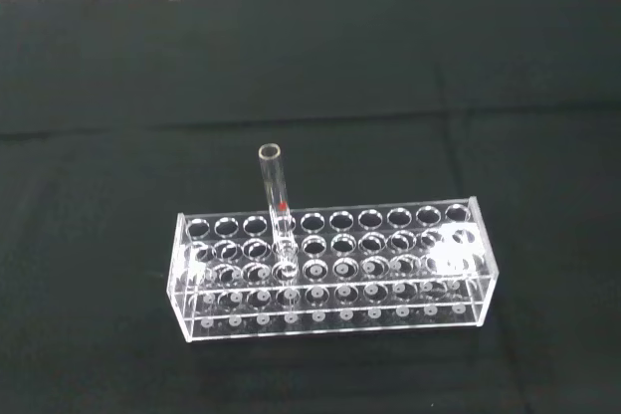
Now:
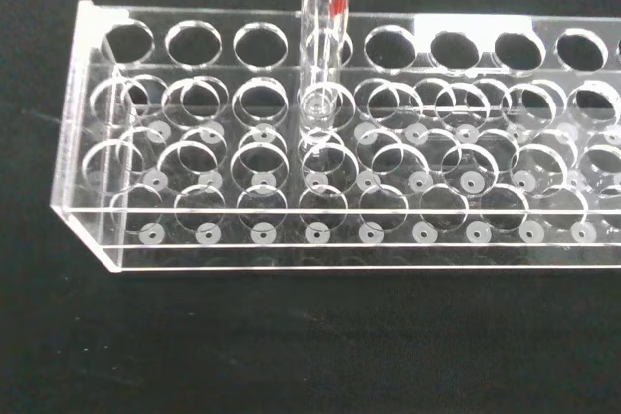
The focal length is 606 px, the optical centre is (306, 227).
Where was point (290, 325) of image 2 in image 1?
[276, 362]
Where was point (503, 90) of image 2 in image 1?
[363, 236]
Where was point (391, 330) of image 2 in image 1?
[329, 363]
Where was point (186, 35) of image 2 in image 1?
[223, 224]
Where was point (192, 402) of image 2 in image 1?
[226, 400]
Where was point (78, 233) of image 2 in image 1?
[174, 309]
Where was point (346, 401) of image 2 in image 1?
[305, 397]
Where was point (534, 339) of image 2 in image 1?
[406, 364]
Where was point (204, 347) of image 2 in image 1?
[232, 375]
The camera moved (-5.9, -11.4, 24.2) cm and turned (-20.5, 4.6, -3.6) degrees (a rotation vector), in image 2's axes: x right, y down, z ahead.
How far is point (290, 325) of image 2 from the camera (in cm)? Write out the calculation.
In image 1: (276, 362)
Lens distortion: small
With the camera's turn undone = (276, 362) rotated by (20.5, -4.6, 3.6) degrees = (226, 139)
Disparity in y = 139 − 325 = -186 px
Pixels from centre = 139 − 227 = -88 px
Depth = (focal length × move down − pixels from centre × move ahead) ÷ disparity = (606 × (-11.4) − (-88) × 24.2) ÷ (-186) = (-6908.4 − (-2129.6)) ÷ (-186) = -4778.8 ÷ (-186) = 25.7 cm
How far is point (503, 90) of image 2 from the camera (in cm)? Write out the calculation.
In image 1: (363, 236)
Lens distortion: small
With the camera's turn undone = (363, 236) rotated by (20.5, -4.6, 3.6) degrees = (322, 13)
Disparity in x = 322 − 503 = -181 px
Pixels from centre = 322 − 306 = 16 px
Depth = (focal length × move right − pixels from centre × move ahead) ÷ disparity = (606 × (-5.9) − 16 × 24.2) ÷ (-181) = (-3575.4 − 387.2) ÷ (-181) = -3962.6 ÷ (-181) = 21.9 cm
